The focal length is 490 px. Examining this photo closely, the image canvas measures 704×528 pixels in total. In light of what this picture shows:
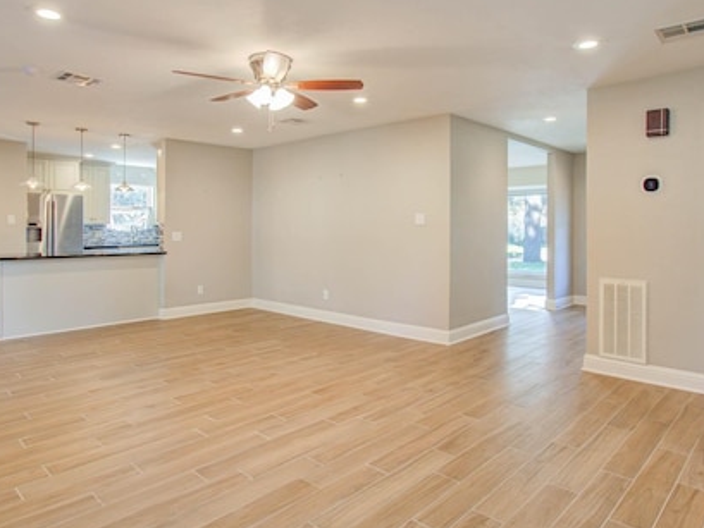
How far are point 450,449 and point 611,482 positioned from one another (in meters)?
0.85

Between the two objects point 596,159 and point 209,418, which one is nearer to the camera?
point 209,418

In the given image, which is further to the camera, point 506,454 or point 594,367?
point 594,367

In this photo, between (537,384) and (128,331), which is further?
(128,331)

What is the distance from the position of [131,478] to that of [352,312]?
13.4 ft

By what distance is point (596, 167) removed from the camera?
4.31m

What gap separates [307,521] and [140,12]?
2.92m

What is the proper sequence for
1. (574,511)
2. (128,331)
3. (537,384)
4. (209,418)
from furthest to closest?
(128,331)
(537,384)
(209,418)
(574,511)

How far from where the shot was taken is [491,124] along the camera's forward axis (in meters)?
5.97

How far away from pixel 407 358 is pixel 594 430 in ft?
6.77

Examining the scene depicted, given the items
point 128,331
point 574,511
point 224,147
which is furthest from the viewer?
point 224,147

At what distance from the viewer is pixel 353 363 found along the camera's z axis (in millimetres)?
4824

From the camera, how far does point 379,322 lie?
6256 mm

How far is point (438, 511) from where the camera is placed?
2.35 meters

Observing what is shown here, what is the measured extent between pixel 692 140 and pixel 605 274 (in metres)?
1.29

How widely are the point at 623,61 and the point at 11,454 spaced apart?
4.83 meters

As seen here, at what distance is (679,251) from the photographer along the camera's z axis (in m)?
3.93

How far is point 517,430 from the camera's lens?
3230 millimetres

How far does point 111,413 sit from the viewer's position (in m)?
3.59

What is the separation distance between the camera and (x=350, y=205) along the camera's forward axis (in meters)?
6.50

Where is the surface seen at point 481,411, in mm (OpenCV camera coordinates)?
(926, 1040, 3561)

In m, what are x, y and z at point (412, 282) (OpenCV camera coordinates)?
(0.73, 0.21, 5.88)

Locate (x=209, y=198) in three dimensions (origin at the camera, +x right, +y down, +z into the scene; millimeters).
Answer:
(-2172, -1025, 7503)
